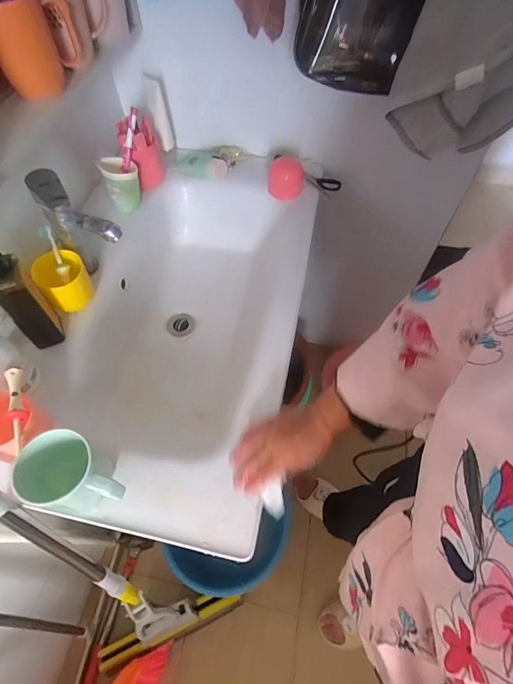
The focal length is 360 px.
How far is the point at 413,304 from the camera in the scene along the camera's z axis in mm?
337

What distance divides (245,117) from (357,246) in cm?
44.2

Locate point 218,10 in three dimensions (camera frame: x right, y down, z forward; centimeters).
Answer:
(-6.3, -55.3, 60.4)

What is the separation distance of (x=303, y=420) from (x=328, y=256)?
2.333 ft

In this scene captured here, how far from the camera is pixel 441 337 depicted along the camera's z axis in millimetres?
327

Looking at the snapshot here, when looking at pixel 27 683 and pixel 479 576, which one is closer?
pixel 479 576

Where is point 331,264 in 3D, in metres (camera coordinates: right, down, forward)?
(0.230, -0.235, 1.103)

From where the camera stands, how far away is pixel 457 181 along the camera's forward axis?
2.658ft

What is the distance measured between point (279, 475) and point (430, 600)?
0.897ft

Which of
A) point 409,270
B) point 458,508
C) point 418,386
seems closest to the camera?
point 458,508

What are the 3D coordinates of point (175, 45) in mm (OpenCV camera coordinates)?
(-158, -579, 707)

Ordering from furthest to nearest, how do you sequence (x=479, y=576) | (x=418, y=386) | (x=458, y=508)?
(x=418, y=386) → (x=458, y=508) → (x=479, y=576)

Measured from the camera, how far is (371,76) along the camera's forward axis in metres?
0.58

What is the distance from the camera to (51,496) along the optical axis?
48.3 centimetres

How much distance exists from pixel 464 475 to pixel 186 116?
98.0 cm

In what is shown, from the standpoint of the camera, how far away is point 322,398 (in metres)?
0.47

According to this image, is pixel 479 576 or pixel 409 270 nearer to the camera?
pixel 479 576

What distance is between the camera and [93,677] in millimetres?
964

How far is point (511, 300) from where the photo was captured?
0.671ft

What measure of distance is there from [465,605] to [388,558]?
0.376 feet

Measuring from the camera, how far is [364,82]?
1.951 feet

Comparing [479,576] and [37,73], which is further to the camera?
[37,73]

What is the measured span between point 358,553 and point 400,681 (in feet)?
0.34
